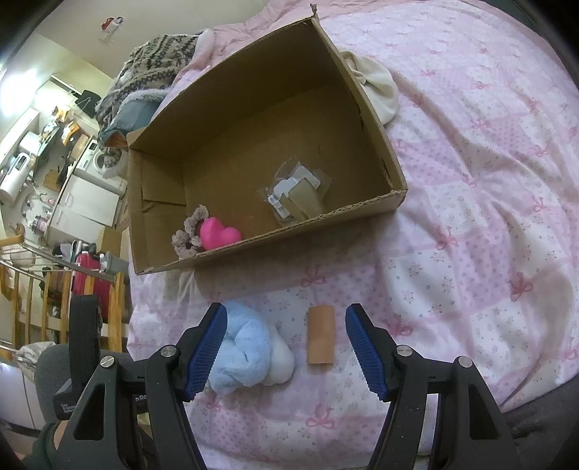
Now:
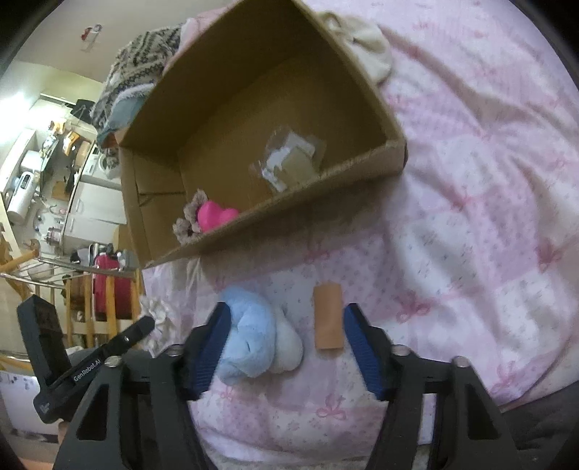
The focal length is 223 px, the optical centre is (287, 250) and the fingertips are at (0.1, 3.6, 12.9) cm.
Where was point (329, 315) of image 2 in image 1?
[322, 333]
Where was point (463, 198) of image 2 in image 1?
[447, 237]
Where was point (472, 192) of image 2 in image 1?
[455, 232]
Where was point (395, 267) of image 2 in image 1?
[384, 293]
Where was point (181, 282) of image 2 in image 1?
[172, 292]
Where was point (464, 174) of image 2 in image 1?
[450, 217]
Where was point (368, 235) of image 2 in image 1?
[361, 265]
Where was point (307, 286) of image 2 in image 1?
[302, 307]
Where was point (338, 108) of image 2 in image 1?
[345, 147]
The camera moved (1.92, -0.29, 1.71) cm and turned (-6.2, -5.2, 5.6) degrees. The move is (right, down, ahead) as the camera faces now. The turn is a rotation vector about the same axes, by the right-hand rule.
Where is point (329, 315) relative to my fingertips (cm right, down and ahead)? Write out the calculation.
Same point in image 1: (322, 333)
Lens distortion: small
Corrected for the turn = (322, 333) rotated by (6.2, 5.2, -5.6) degrees = (348, 303)
Parallax in x = 348 - 329 = 19 px
Pixels from centre = 348 - 287 = 61 px
Depth = (focal length * move right - pixels from centre * move ahead) / parallax = (223 * 1.92 - 61 * 1.71) / 19 = (428.16 - 104.31) / 19 = 323.85 / 19 = 17.0 cm
Right of the camera: about 3.4 cm
Down from the camera: about 5.2 cm
Offset = (right, down, depth) - fingertips = (3.4, 5.2, 17.0) - (0.1, 3.6, 12.9) = (3.3, 1.6, 4.1) cm
Between the fingers? no
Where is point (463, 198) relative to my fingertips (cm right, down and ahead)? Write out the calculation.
Same point in image 1: (447, 237)
Lens distortion: too large to triangulate
Estimated depth: about 11.8 cm
Right of the camera: about 12.5 cm
Down from the camera: about -3.7 cm
Offset = (right, down, depth) - fingertips = (12.5, -3.7, 11.8) - (0.1, 3.6, 12.9) = (12.4, -7.3, -1.1) cm
Between the fingers? no
